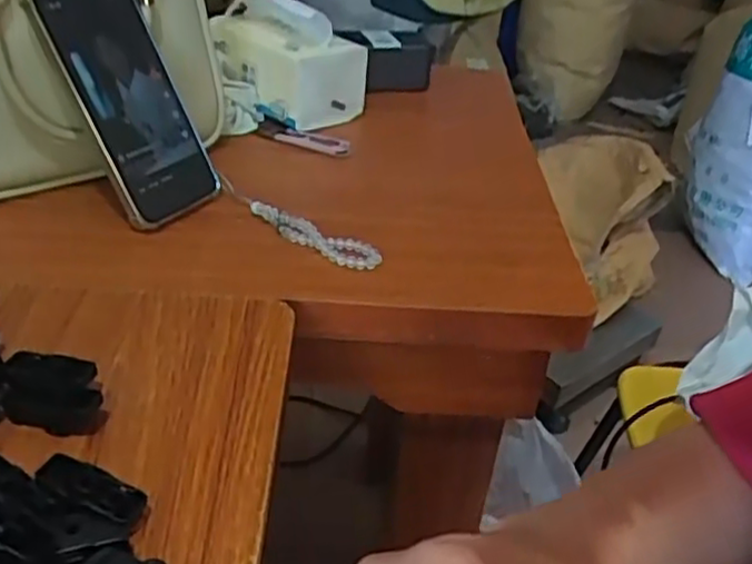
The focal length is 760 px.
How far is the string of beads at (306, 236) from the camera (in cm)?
53.6
